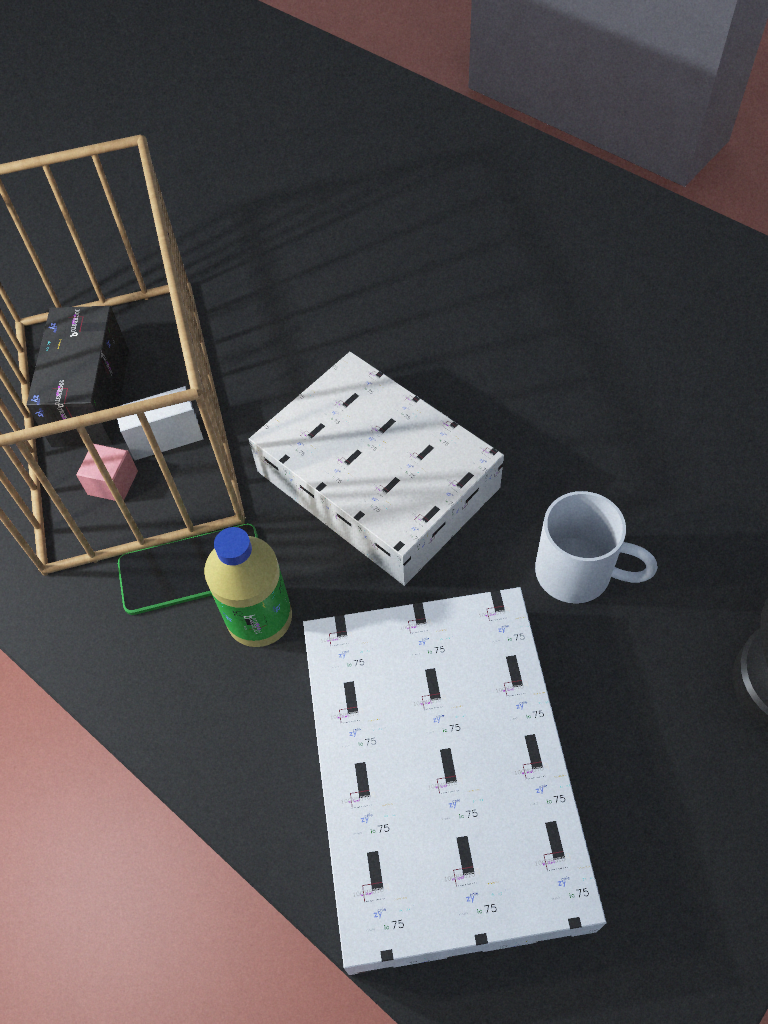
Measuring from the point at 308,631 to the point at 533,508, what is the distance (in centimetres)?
27.5

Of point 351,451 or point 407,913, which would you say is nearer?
point 407,913

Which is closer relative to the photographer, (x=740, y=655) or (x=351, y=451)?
(x=740, y=655)

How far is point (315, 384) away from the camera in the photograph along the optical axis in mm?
982

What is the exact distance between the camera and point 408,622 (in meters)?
0.845

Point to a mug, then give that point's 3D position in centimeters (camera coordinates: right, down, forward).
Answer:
(585, 537), at (20.0, 2.5, 93.1)

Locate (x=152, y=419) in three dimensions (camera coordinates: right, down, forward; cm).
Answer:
(-24.1, -9.6, 97.6)

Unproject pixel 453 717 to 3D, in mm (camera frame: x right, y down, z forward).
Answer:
(59, 175, 797)

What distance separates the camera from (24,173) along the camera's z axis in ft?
4.183

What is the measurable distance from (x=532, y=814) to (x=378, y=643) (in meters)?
0.195

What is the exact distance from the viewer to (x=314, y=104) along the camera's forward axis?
1325mm

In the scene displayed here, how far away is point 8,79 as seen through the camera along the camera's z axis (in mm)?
1388

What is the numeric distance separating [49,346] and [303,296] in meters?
0.302

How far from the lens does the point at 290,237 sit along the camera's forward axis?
3.893ft

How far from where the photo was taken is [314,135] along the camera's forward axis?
4.229ft

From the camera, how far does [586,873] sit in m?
0.727

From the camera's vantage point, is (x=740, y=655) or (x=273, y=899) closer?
(x=273, y=899)

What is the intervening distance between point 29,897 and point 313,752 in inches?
32.08

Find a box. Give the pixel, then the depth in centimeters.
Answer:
(164, 425), 98.7 centimeters
